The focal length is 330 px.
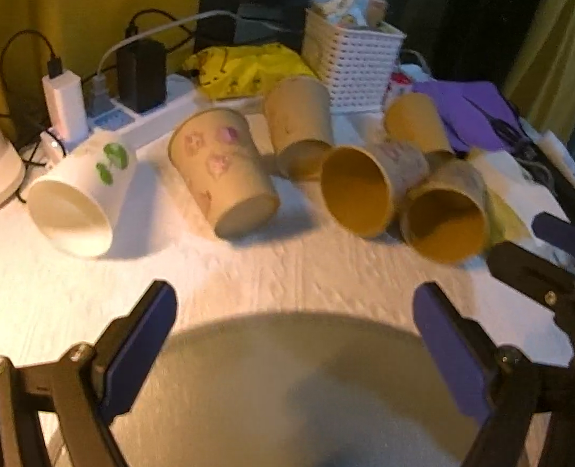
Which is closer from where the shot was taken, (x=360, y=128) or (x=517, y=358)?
(x=517, y=358)

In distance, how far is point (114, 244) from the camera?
22.1 centimetres

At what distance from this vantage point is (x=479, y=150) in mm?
292

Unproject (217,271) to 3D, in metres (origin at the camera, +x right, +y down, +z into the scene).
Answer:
(-0.049, 0.027, 0.224)

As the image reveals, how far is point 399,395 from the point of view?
180mm

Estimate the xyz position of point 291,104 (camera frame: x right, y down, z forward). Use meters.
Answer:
(0.003, -0.115, 0.275)

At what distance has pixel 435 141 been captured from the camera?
0.939ft

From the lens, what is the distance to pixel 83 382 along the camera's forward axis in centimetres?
6.6

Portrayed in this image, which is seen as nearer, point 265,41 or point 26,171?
point 26,171

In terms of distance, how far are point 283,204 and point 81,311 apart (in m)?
0.181

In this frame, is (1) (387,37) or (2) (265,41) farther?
(2) (265,41)

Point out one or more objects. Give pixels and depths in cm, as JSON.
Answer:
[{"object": "power strip", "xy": [146, 110], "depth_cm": 28.9}, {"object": "round grey mat", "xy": [321, 413], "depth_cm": 16.9}, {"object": "white cup", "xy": [81, 201], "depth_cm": 18.0}, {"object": "floral cup", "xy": [219, 173], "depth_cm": 21.1}]

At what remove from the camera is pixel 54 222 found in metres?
0.195

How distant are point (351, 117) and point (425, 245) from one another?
20.1 cm

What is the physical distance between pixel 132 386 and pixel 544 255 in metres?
0.347

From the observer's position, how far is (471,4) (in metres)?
0.662

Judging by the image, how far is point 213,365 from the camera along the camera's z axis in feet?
0.586

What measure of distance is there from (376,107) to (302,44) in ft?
0.423
